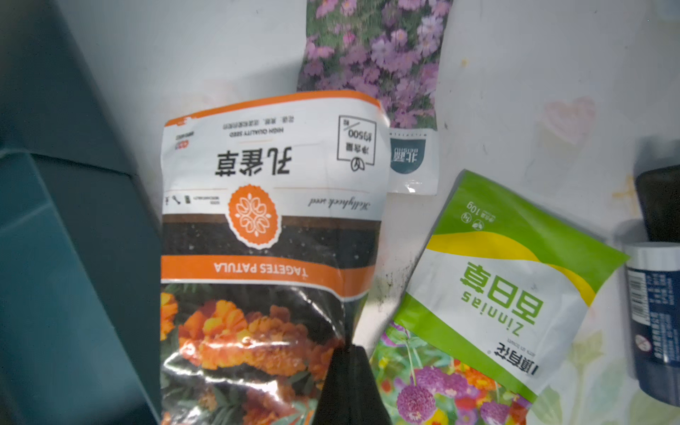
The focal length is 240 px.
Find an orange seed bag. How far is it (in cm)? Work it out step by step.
Pixel: (265, 236)
Edges: (162, 257), (375, 259)
Size in pixels = sqrt((375 - 162)**2 + (259 - 257)**2) = 213 px
Actual size ~ 8.5 cm
Distance = focal length * actual size / size in pixels = 240 * 8.5 / 213 = 9.6 cm
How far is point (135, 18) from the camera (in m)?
0.198
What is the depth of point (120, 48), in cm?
19.9
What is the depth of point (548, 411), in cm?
17.9
